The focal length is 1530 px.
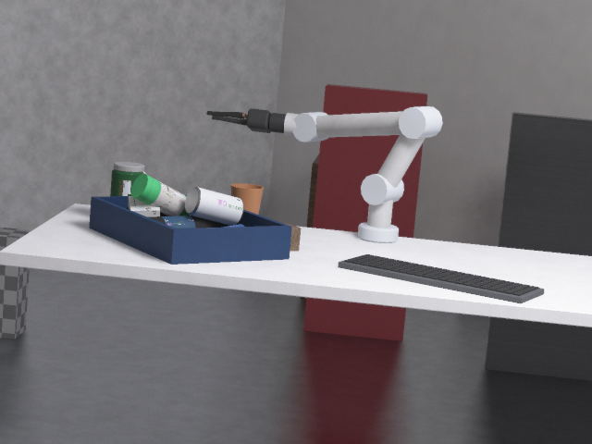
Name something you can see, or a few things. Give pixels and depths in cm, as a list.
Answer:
- can [214,206]: 346.5 cm
- bottle [159,196]: 347.6 cm

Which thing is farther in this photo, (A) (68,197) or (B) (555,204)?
(A) (68,197)

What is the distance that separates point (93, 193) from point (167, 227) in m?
3.548

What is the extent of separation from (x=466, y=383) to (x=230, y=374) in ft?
2.651

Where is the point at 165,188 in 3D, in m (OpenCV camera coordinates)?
(-0.298, -0.077, 3.490)

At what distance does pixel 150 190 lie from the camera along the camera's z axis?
3.459 m

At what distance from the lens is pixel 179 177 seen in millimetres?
7020

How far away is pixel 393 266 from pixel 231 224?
40.7cm

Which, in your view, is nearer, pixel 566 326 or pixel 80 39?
pixel 566 326

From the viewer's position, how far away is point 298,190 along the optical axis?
23.538ft

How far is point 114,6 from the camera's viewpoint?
6643 mm

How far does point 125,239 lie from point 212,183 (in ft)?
12.196

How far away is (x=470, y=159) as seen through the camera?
20.529 feet

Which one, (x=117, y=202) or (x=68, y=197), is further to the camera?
(x=68, y=197)

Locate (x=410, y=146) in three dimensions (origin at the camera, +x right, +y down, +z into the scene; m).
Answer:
(0.273, -0.180, 3.657)

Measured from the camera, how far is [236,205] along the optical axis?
11.471 ft

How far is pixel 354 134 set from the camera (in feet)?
12.517

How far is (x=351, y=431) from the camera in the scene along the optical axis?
4.552 m
